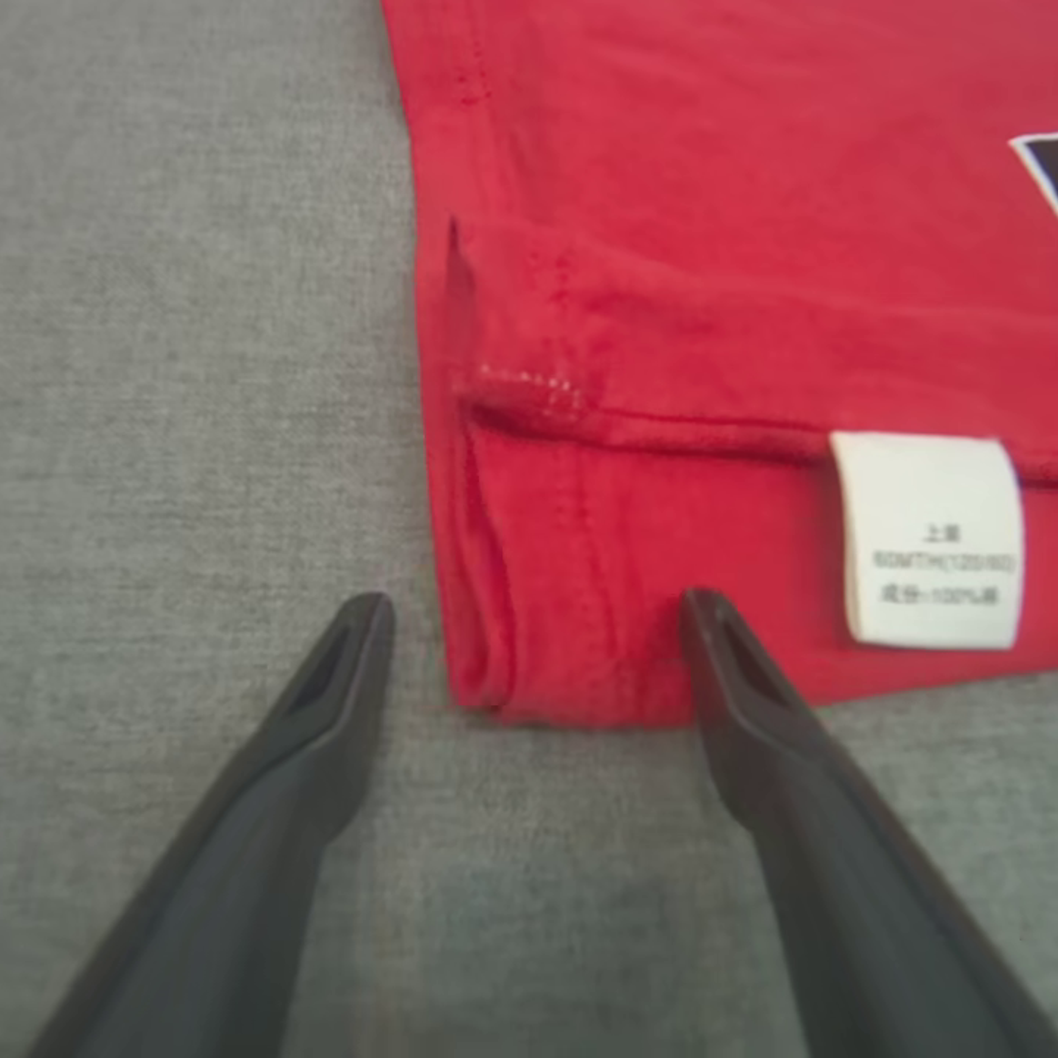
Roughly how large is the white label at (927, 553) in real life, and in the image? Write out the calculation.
Real size ≈ 3.2 cm
Edge pixels: (927, 435), (927, 647)
Apparent size = 647 - 435 = 212 px
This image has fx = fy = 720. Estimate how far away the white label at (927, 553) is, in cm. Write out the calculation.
Distance from the camera = focal length × real size / apparent size = 720 × 3.2 / 212 = 10.9 cm
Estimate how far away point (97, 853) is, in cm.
8.9
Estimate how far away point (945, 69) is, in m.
0.181
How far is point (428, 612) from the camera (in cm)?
10.5
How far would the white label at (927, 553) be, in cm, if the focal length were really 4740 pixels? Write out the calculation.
Distance from the camera = focal length × real size / apparent size = 4740 × 3.2 / 212 = 71.5 cm
